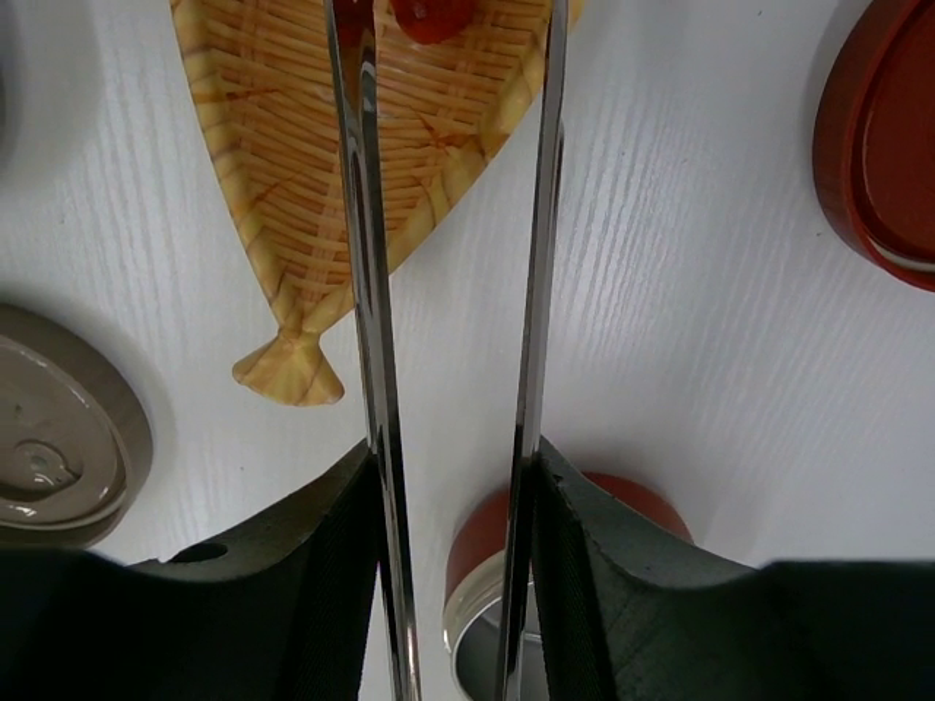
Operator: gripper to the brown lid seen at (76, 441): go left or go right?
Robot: Left.
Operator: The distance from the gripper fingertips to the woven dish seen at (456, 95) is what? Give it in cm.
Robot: 9.6cm.
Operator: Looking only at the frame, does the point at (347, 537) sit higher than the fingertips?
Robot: No.
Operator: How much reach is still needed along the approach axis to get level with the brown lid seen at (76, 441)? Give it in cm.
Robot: 4.1cm.
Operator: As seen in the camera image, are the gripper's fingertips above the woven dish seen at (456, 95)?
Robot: No.
